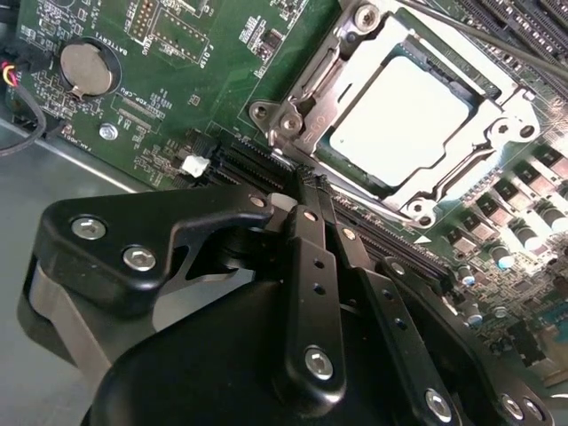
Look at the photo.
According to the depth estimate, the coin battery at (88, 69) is 13.7 cm from the camera.
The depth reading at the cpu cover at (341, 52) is 12.9 cm.
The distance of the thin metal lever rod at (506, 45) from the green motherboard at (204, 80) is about 11.3 cm.
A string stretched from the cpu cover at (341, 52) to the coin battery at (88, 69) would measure 9.8 cm.
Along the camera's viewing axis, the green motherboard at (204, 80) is 14.1 cm out.
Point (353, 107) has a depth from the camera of 13.5 cm.
